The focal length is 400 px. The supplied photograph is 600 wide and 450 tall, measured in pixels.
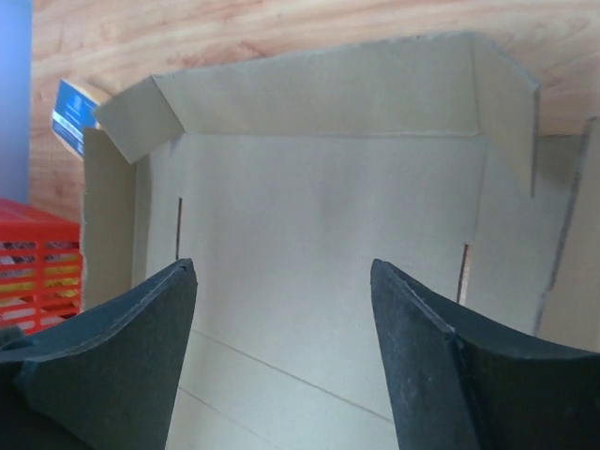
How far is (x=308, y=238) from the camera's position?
29.3cm

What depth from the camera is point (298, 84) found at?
264mm

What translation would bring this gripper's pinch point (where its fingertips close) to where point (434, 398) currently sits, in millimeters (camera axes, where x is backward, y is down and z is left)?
(63, 20, -40)

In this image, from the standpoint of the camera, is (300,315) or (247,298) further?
(247,298)

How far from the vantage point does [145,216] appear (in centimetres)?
41.2

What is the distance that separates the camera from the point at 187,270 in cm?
13.4

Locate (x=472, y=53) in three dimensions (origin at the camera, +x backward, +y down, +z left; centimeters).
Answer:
(-19.6, -8.2, -8.3)

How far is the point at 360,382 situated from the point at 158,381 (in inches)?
7.67

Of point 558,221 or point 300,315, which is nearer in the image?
point 558,221

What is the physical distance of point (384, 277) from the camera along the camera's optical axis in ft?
0.421

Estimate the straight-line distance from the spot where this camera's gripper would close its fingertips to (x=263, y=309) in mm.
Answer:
179

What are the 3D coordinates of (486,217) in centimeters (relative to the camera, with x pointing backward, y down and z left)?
(-22.4, -0.4, -10.2)

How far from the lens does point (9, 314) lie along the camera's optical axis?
1.317 ft

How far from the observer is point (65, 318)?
1.519 feet

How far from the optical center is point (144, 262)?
41.6 cm

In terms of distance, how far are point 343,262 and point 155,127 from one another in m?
0.210

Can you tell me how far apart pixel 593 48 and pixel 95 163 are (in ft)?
1.219

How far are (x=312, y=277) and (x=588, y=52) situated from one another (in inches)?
7.89

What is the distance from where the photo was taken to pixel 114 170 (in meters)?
0.388

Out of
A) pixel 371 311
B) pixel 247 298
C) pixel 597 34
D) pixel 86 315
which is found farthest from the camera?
pixel 247 298

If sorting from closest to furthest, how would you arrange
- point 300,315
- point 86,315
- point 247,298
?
point 86,315 < point 300,315 < point 247,298

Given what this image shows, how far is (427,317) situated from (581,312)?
0.155 metres

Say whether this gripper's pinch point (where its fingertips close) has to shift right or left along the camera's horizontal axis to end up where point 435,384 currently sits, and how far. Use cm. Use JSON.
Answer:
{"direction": "right", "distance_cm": 4.1}

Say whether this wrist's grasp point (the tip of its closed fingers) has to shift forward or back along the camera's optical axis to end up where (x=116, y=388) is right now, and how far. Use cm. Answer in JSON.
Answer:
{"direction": "back", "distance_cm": 7.0}

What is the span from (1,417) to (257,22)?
12.71 inches

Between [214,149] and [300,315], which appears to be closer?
[300,315]

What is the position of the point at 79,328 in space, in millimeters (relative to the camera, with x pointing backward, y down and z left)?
(-83, 22, 47)
